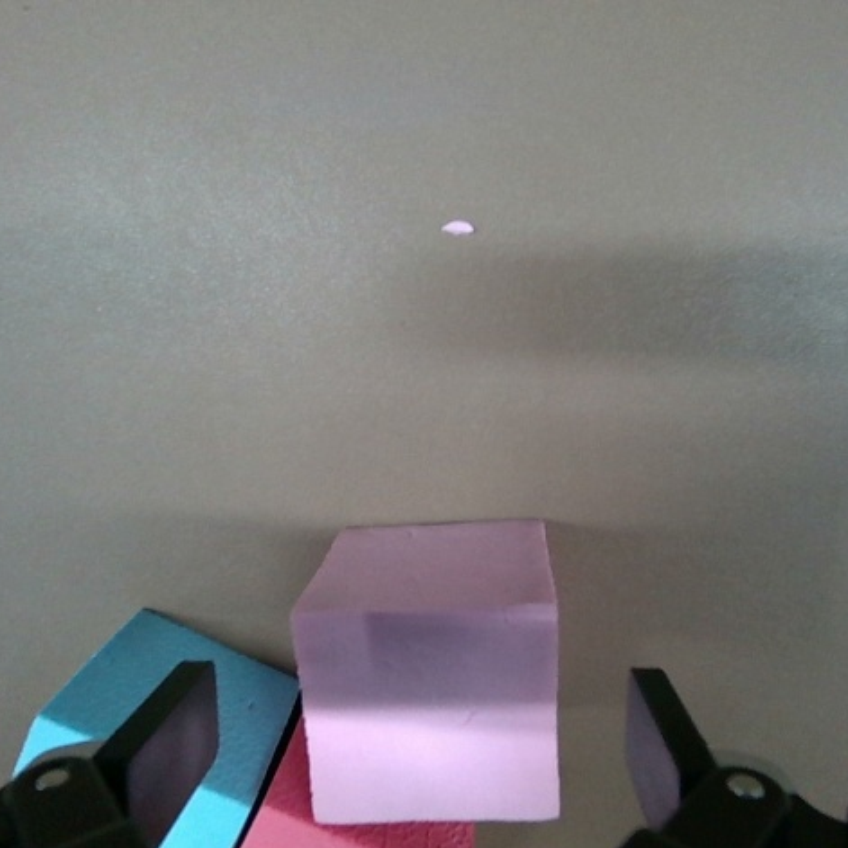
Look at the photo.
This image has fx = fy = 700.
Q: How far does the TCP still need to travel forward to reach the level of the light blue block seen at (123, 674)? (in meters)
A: 0.033 meters.
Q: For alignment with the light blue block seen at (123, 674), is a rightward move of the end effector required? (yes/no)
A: No
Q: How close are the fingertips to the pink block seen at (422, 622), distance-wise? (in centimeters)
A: 2.0 centimeters away.
